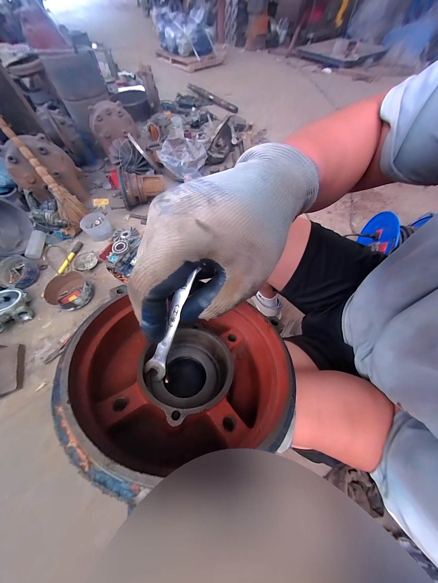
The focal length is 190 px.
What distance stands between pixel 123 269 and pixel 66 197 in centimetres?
76.8

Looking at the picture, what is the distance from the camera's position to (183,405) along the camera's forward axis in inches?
6.02

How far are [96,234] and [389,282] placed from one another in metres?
1.39

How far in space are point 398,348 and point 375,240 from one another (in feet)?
2.65

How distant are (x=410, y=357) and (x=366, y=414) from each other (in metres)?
0.09

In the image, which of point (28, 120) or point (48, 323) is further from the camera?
point (28, 120)

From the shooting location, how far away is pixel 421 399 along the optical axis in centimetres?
18.8

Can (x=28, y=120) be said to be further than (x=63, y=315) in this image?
Yes

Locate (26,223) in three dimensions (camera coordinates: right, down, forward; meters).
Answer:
(-1.232, -0.434, 1.191)

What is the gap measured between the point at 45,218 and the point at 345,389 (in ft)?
5.30

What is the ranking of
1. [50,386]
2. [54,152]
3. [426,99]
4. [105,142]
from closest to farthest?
[426,99] → [50,386] → [54,152] → [105,142]

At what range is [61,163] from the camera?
113.5 centimetres

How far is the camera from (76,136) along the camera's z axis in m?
1.42

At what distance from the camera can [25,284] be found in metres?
1.00

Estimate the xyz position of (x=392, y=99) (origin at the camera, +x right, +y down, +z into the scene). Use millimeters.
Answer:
(191, -212, 205)

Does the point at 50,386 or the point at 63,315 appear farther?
the point at 63,315

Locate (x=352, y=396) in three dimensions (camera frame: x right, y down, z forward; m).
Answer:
(0.182, 0.142, 0.252)

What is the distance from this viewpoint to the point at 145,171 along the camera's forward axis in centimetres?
152.0

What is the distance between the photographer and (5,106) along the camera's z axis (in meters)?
1.01

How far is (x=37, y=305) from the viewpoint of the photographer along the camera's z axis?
969 millimetres

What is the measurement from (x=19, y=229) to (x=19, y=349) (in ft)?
2.70

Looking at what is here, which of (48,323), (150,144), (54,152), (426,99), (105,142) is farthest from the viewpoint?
(150,144)

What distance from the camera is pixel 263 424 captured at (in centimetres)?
12.3
